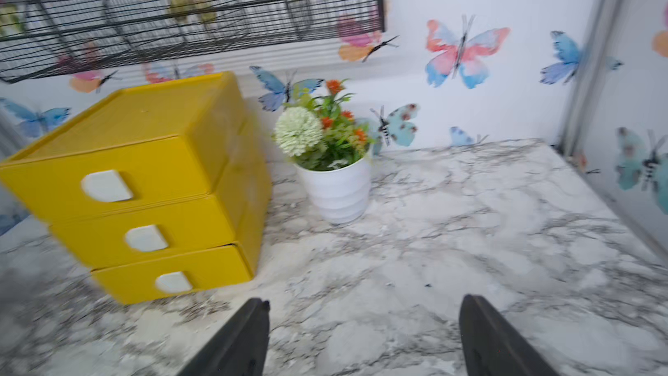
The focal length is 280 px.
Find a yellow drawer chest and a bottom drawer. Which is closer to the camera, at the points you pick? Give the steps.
Yellow drawer chest: at (145, 181), depth ~ 29.9 cm
Bottom drawer: at (216, 267), depth ~ 36.9 cm
Comparison: 29.9 < 36.9
Closer: yellow drawer chest
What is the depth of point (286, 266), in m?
0.409
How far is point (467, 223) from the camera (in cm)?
43.4
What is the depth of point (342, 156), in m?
0.414
